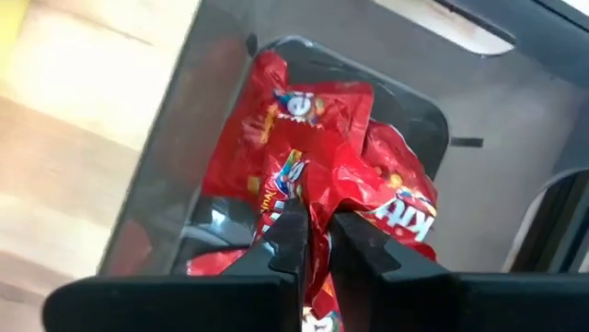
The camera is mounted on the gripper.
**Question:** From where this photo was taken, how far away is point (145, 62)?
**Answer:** ~6.0 inches

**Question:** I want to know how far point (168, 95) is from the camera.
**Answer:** ~6.1 inches

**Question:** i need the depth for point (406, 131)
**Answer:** ~6.7 inches

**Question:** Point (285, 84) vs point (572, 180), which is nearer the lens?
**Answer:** point (285, 84)

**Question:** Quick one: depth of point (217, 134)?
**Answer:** ~6.2 inches

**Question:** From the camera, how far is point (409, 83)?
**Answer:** ~6.6 inches

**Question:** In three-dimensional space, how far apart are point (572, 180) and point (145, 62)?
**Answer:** ~9.8 inches

